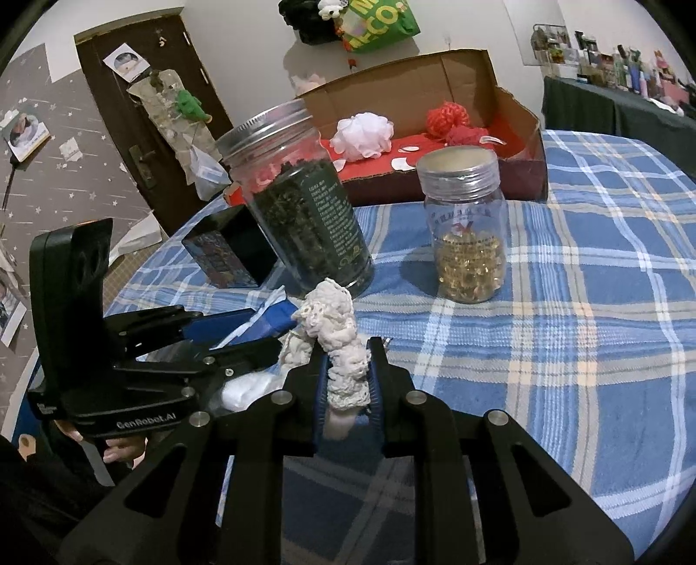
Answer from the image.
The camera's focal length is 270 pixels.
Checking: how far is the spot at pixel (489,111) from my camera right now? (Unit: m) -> 0.321 m.
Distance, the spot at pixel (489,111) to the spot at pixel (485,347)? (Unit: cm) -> Roughly 39.6 cm.
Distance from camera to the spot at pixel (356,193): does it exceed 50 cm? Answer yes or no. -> No
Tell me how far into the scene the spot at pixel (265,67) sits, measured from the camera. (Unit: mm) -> Its depth is about 1134 mm.
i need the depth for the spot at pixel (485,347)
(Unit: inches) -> Roughly 4.6 in.
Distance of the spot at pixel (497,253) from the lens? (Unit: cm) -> 12.3 cm or so.
